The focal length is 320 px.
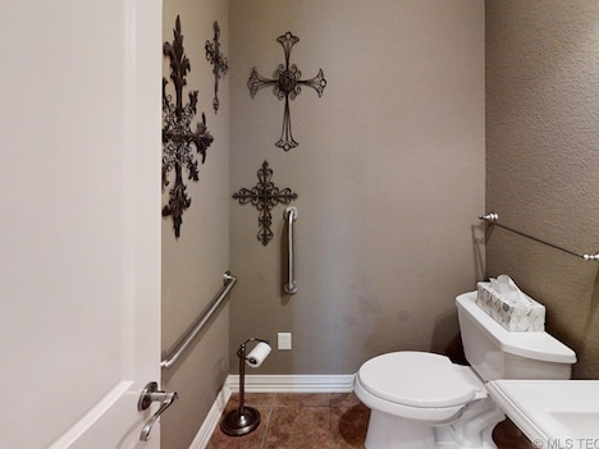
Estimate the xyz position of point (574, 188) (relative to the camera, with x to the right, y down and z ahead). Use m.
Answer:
(1.03, -0.13, 1.16)

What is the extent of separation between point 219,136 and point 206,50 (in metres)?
0.41

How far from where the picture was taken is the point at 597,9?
108cm

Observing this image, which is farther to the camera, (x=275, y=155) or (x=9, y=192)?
(x=275, y=155)

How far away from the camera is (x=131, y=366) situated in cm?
67

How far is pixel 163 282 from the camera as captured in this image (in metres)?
1.19

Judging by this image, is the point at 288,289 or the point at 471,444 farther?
the point at 288,289

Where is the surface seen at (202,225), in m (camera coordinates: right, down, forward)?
(-0.45, 0.01, 1.56)

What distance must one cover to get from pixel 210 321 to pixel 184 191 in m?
0.70

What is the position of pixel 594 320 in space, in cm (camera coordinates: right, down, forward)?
(103, 34, 107)

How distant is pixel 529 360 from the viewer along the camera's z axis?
1.11 metres

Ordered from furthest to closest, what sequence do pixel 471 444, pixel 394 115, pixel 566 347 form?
pixel 394 115 → pixel 471 444 → pixel 566 347

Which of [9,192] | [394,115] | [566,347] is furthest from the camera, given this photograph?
[394,115]

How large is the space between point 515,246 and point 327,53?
147 centimetres

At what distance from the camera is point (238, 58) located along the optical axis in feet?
6.38

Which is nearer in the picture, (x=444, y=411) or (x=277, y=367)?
(x=444, y=411)

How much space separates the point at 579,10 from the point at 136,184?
1.62 m

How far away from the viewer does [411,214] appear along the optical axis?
1.89 m

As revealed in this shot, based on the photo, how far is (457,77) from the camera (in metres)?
1.84

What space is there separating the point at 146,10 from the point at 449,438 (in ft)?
6.19

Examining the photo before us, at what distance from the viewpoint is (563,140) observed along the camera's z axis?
4.00 ft

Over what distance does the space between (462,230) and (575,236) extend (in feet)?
2.36

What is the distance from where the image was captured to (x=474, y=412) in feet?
4.51
